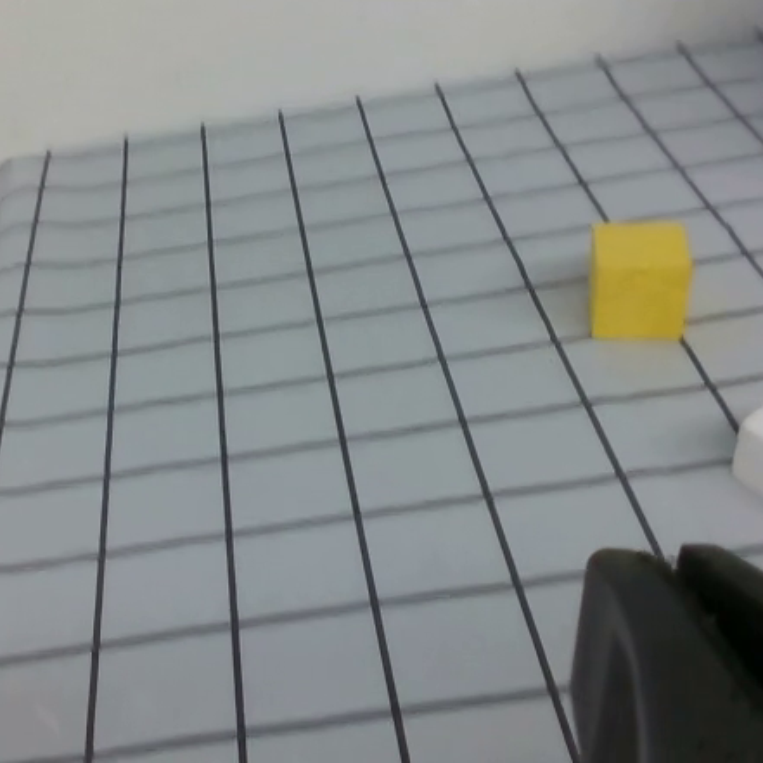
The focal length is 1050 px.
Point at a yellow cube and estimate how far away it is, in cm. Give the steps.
Position in the image: (637, 279)
Edges: (639, 339), (642, 221)
Size in pixels = √((642 - 639)² + (339 - 221)²) = 118 px
Real size ≈ 5.2 cm
Distance = focal length × real size / size in pixels = 1050 × 5.2 / 118 = 46.3 cm
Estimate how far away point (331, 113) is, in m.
0.70
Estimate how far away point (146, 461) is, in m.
0.45
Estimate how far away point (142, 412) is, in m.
0.48
